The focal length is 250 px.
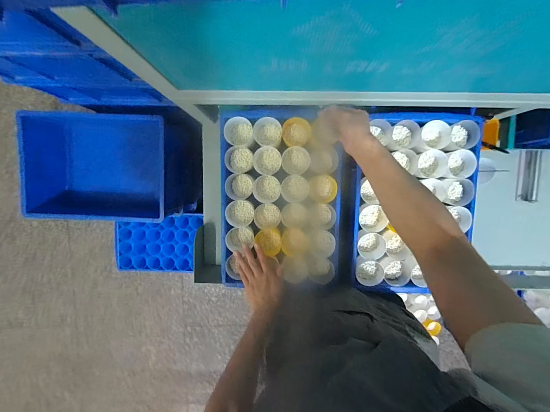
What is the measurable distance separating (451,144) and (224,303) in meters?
1.22

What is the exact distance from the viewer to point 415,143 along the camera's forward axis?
1.861 feet

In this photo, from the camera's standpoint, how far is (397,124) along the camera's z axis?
572 mm

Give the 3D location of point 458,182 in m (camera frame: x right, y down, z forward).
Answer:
(0.427, -0.054, 0.585)

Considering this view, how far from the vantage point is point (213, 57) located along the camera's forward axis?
354 mm

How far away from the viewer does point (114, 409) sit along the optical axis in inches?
62.64

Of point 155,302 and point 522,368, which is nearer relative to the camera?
point 522,368

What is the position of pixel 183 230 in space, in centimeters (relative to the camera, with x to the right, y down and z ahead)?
(-40.4, 10.8, 111.9)

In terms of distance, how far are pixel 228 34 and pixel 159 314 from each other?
147.7cm

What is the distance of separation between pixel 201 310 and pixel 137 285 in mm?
363

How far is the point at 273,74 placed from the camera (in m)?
0.38

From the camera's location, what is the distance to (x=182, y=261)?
114.2 cm

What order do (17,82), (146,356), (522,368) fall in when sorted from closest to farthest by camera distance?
(522,368) → (17,82) → (146,356)

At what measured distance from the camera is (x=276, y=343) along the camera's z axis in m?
0.50

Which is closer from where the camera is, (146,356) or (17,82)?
(17,82)

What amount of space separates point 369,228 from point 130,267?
104.6 cm

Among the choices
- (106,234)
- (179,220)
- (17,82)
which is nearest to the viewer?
(17,82)

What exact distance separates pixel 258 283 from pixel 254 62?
0.43m

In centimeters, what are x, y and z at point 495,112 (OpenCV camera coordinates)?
(51.0, -21.7, 58.2)

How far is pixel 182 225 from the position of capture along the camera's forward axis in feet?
3.66

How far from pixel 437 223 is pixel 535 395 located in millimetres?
205

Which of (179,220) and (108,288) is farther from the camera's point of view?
(108,288)

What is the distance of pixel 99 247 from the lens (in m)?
1.33
